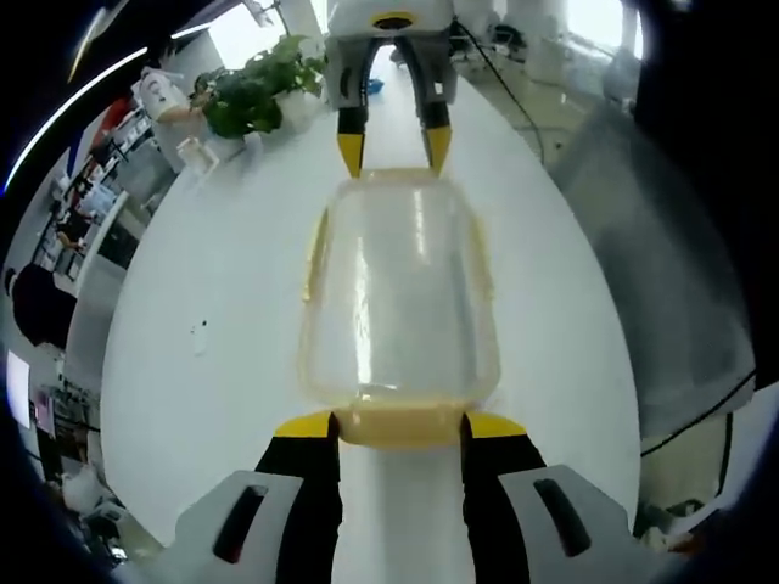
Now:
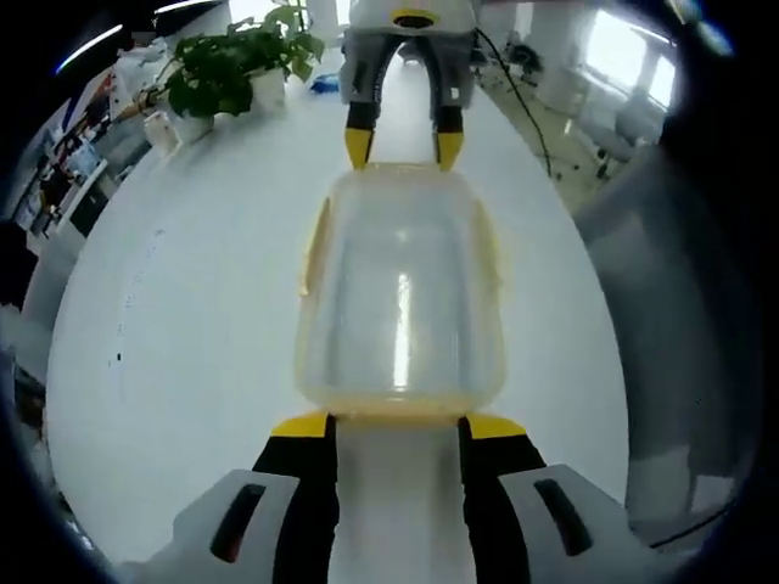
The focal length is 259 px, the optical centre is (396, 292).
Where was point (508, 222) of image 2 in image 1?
[494, 180]
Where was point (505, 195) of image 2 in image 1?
[491, 163]
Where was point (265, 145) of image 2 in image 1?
[303, 153]
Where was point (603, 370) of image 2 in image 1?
[580, 266]
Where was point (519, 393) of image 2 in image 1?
[515, 280]
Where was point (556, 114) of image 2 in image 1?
[548, 86]
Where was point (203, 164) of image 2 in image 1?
[249, 175]
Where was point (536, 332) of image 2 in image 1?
[521, 243]
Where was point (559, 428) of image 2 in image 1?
[551, 304]
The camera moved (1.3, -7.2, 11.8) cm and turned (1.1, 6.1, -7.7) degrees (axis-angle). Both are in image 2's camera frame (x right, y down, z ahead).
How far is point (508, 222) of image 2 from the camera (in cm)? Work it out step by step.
In image 1: (494, 180)
Lens distortion: too large to triangulate
Depth: about 26.1 cm
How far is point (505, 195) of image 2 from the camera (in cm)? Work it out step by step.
In image 1: (491, 163)
Lens distortion: too large to triangulate
Depth: about 28.3 cm
